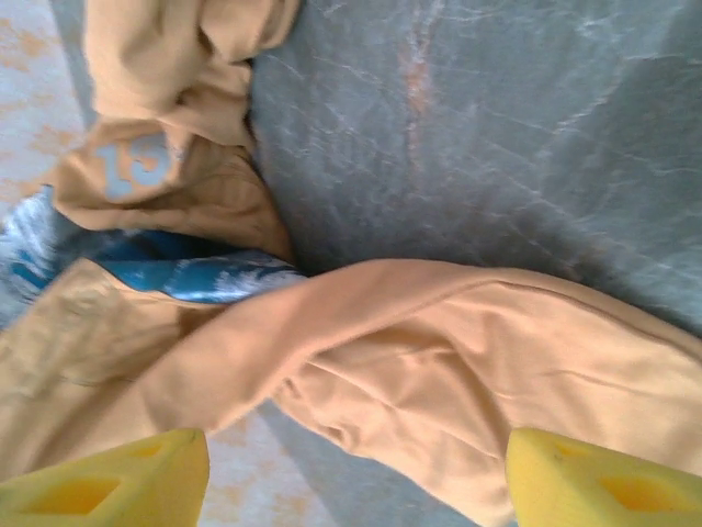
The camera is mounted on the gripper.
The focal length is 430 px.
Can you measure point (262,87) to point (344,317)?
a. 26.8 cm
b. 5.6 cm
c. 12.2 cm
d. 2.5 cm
c

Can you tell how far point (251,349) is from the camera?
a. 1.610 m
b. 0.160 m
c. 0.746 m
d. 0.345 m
b

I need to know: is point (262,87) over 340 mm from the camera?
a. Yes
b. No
b

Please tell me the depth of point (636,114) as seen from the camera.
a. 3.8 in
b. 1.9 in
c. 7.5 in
a

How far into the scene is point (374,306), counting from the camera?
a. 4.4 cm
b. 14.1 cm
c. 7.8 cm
b

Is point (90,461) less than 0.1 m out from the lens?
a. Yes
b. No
a

